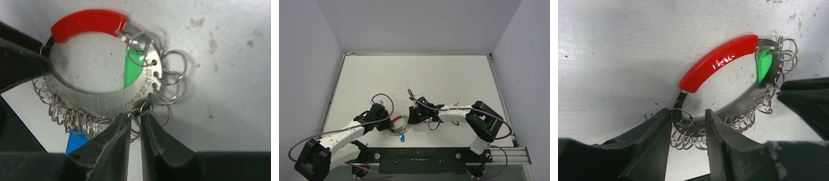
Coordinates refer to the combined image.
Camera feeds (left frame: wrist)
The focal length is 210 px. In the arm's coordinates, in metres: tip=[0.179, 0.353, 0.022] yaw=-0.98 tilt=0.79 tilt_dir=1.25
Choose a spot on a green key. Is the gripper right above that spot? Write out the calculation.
Green key: at (131, 67)
Where the gripper would land: (141, 112)
Offset right in the picture ≈ -0.010 m
Offset up in the picture ≈ 0.033 m
Picture right, in the arm's axes = (cos(yaw), sin(yaw)) = (cos(-0.98), sin(-0.98)) = (0.557, -0.830)
Picture up, in the arm's axes = (-sin(yaw), cos(yaw)) = (0.830, 0.557)
Move = offset right * picture right + offset up * picture up = -0.010 * (0.557, -0.830) + 0.033 * (0.830, 0.557) = (0.022, 0.027) m
New position = tip + move = (0.179, 0.353) + (0.022, 0.027) = (0.201, 0.380) m
Distance to move = sqrt(0.022^2 + 0.027^2) = 0.035 m
Lined up (within 0.02 m)? 0.035 >= 0.02, so no
